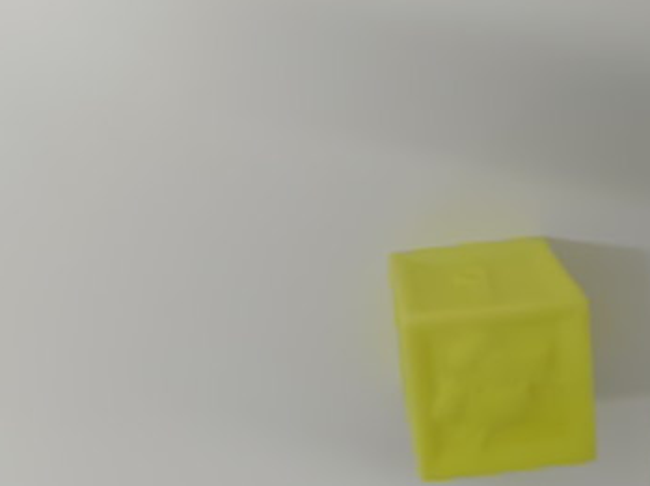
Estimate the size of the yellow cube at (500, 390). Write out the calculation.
Actual size: about 7.2 cm
Edge pixels: (484, 244), (510, 470)
Size in pixels = sqrt((510 - 484)^2 + (470 - 244)^2) = 227 px
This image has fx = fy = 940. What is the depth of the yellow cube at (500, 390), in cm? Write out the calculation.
Depth = focal length * actual size / size in pixels = 940 * 7.2 / 227 = 29.8 cm
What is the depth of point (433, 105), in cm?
31.1
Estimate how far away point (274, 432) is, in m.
0.343
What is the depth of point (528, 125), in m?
0.313
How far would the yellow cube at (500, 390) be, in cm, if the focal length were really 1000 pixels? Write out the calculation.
Depth = focal length * actual size / size in pixels = 1000 * 7.2 / 227 = 31.7 cm
